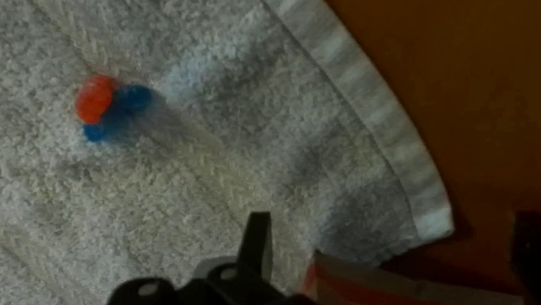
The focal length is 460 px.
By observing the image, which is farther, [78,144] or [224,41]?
[78,144]

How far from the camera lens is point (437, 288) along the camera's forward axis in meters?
0.180

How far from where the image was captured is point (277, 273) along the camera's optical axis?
0.197 m

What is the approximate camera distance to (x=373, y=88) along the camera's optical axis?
0.162m

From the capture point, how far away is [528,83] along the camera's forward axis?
0.155 m

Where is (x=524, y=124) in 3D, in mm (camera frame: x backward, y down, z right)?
(-160, -10, 92)

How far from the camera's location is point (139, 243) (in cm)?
19.8

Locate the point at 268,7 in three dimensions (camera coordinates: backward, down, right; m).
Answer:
(-0.157, -0.048, 0.000)

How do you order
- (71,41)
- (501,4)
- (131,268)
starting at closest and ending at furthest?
(501,4) → (71,41) → (131,268)

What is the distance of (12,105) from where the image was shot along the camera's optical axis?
0.183 meters

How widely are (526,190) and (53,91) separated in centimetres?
18.1

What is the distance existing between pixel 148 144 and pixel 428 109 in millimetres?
106

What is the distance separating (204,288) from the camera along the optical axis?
113 mm

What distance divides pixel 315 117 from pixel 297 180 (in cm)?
2.7

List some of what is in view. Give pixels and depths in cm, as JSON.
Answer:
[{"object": "candy", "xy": [93, 99], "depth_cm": 16.4}]

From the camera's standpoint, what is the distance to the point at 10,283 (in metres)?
0.217

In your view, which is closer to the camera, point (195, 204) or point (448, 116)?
point (448, 116)

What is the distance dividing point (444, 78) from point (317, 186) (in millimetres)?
61
